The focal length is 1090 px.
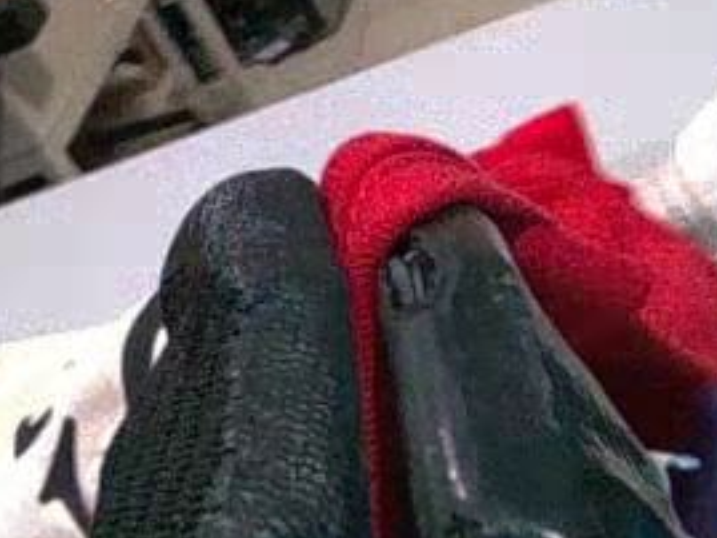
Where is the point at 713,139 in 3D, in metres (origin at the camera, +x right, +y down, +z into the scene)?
(0.106, -0.040, 0.337)

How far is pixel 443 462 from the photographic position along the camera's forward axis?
64 mm

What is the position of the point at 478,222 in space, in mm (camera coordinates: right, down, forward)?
(9, -3, 81)

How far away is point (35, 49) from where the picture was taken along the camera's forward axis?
107.4 cm

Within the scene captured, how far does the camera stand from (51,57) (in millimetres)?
1094

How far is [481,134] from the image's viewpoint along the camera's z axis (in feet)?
1.751

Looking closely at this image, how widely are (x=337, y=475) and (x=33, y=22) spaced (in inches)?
39.78

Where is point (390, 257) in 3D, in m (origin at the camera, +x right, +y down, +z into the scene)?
(0.002, -0.001, 0.080)

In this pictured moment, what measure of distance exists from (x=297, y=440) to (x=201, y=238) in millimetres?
21

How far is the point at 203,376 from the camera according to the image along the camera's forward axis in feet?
0.215

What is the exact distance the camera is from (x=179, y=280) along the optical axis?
75 mm

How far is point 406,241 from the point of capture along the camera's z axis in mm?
81

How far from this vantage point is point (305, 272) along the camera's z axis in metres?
0.072

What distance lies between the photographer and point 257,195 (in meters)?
0.079
